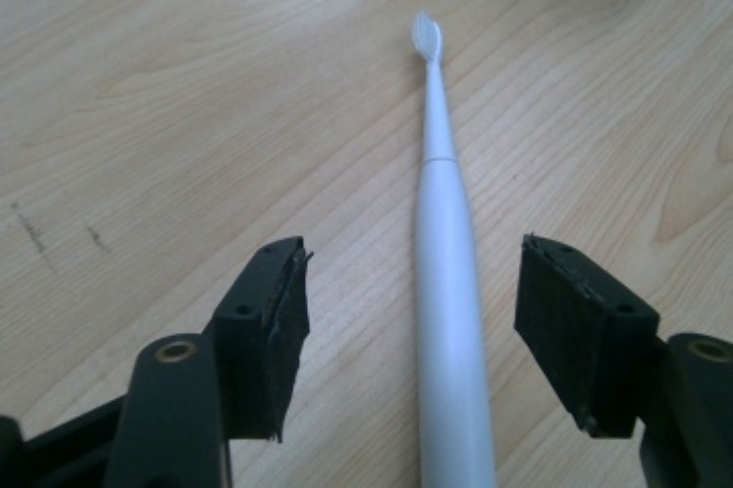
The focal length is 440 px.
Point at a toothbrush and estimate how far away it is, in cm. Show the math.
Location: (448, 306)
Opposite edges: (414, 253), (475, 248)
Apparent span = √((475 − 414)² + (253 − 248)²) = 61 px
Actual span ≈ 2.4 cm
Distance = focal length × actual span / apparent span = 440 × 2.4 / 61 = 17.3 cm
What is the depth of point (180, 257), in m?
0.189
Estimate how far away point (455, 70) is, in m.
0.226
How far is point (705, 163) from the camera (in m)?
0.210
